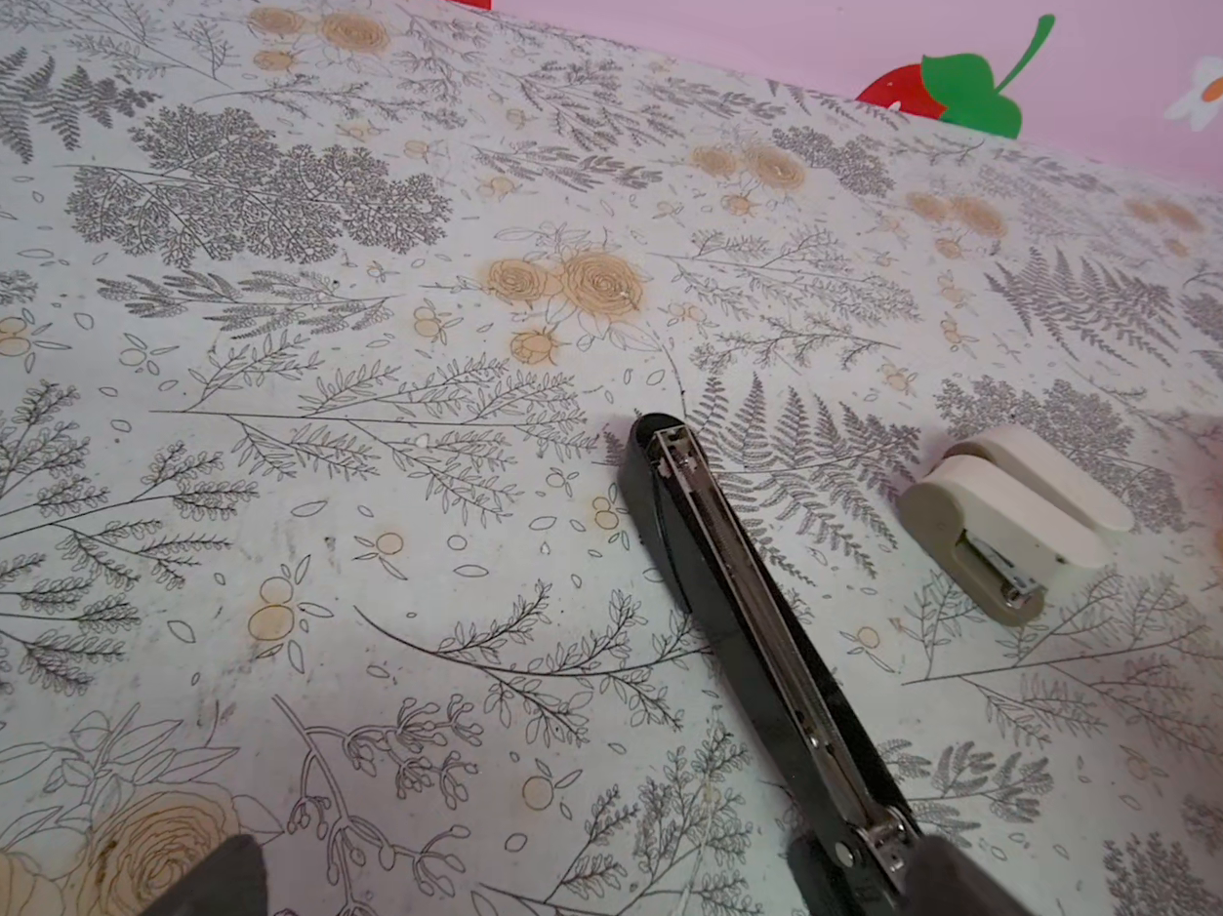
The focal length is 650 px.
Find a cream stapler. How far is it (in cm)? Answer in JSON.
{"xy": [1010, 518], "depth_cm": 24.4}
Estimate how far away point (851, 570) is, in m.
0.261
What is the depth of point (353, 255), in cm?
28.9
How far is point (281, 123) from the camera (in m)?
0.325
